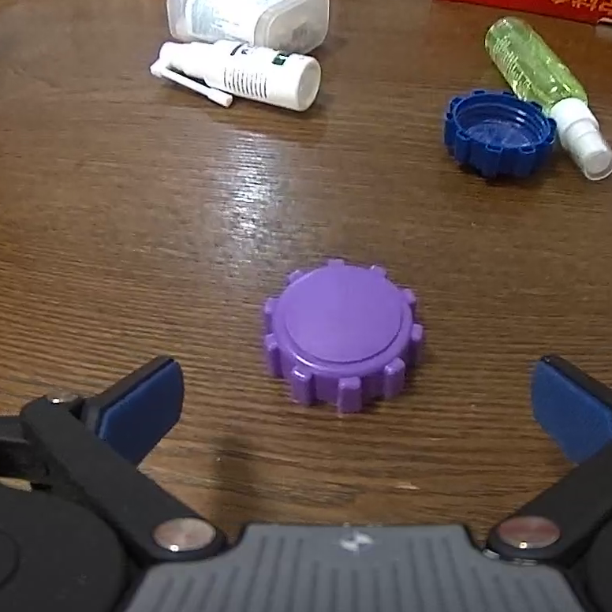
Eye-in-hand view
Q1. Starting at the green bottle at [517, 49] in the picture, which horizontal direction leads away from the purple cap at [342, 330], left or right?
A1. right

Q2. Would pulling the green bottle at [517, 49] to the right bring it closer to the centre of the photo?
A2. no

